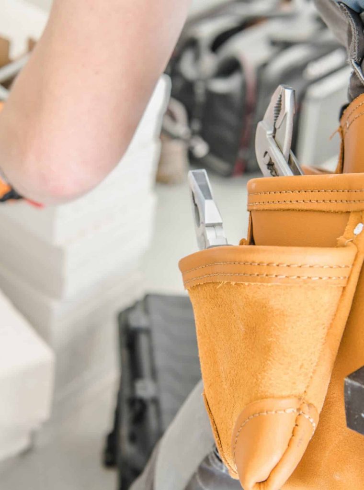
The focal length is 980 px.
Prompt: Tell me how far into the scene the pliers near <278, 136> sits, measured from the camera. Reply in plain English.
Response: It's 86.1 cm away.

